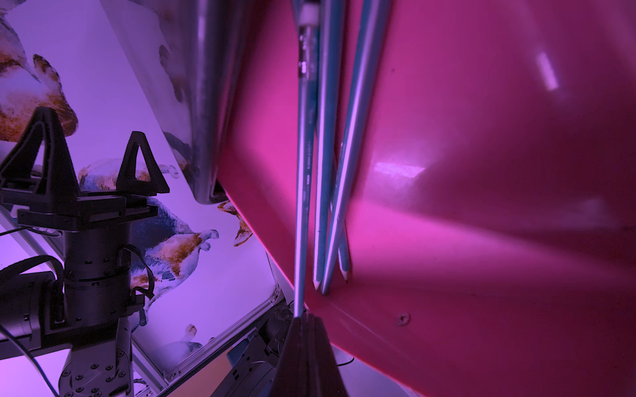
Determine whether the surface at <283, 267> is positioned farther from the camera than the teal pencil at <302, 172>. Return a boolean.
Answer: True
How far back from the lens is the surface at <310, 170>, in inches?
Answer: Approx. 3.7 inches.
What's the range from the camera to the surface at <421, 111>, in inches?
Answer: Approx. 2.5 inches.
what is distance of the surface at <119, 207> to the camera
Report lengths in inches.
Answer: Approx. 9.3 inches.
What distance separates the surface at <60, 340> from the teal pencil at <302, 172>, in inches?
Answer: Approx. 11.9 inches.
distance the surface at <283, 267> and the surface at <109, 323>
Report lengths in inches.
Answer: Approx. 9.3 inches.
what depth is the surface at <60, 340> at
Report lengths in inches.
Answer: Approx. 8.5 inches.
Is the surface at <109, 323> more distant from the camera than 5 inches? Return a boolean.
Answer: True
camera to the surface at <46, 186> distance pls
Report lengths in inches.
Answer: Approx. 7.2 inches.
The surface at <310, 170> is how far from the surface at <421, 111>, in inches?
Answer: Approx. 1.8 inches.
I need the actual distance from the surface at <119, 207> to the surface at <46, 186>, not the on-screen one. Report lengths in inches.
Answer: Approx. 2.3 inches.
